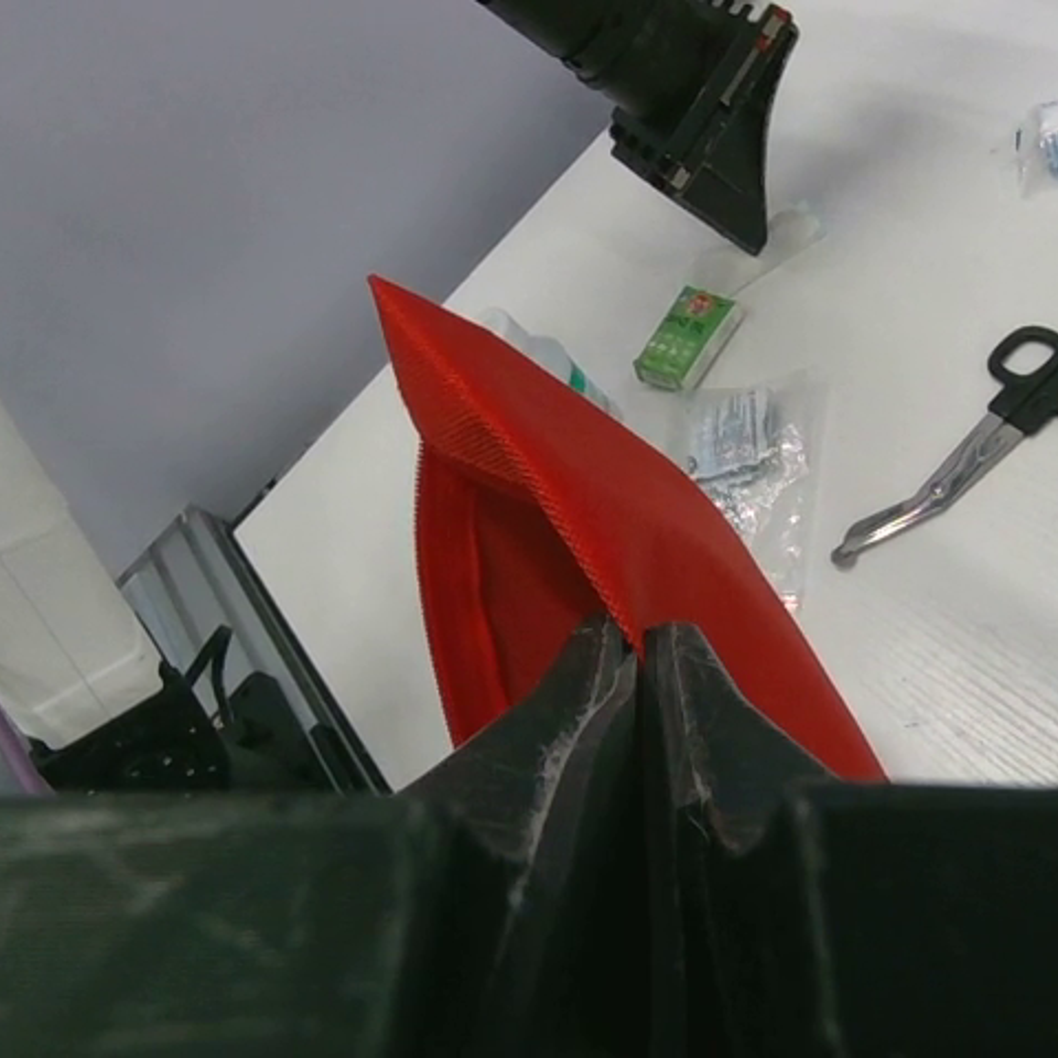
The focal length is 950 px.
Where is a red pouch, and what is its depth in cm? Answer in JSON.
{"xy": [569, 530], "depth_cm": 14.8}
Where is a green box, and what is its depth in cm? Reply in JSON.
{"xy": [679, 353], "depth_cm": 51.4}
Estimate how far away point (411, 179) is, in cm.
66.9
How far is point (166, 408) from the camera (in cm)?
64.6
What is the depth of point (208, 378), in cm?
65.2
